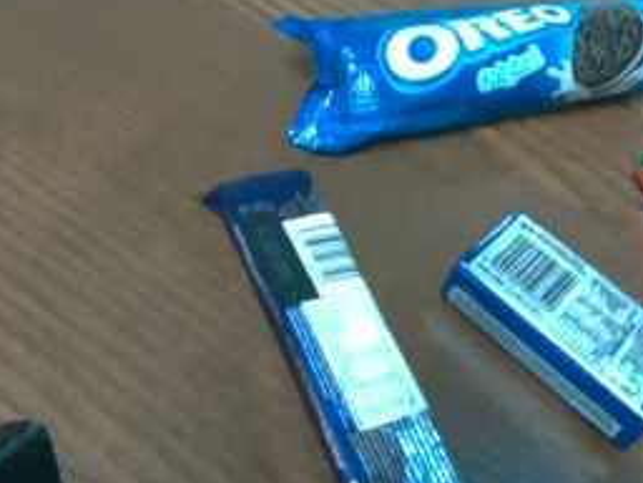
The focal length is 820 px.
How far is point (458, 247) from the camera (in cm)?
29.2
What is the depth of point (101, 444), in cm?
21.3
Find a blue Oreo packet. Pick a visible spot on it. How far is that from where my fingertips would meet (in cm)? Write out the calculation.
Where the fingertips would meet: pixel (419, 472), depth ≈ 9.5 cm
Blue Oreo packet: pixel (445, 69), depth ≈ 30.0 cm
Forward = object depth − fingertip depth = 30.0 − 9.5 = 20.5 cm
Right of the fingertips ≈ 0.8 cm
Down from the fingertips ≈ -7.5 cm
Distance = √(forward² + right² + down²) = √(20.5² + 0.8² + (-7.5)²) = 21.8 cm
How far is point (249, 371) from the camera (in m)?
0.238
